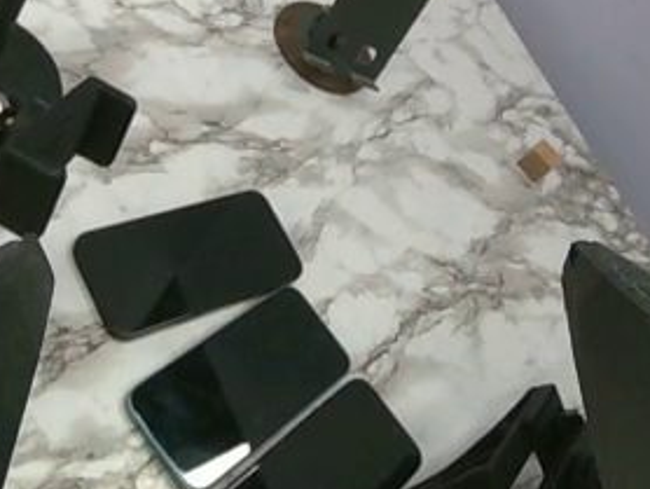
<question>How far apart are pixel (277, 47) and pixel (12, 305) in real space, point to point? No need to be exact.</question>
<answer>623 mm</answer>
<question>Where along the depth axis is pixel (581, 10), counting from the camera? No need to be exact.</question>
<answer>933 mm</answer>
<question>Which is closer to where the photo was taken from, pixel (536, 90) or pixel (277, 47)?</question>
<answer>pixel (277, 47)</answer>
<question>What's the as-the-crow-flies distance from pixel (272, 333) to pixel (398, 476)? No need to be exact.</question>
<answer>119 mm</answer>
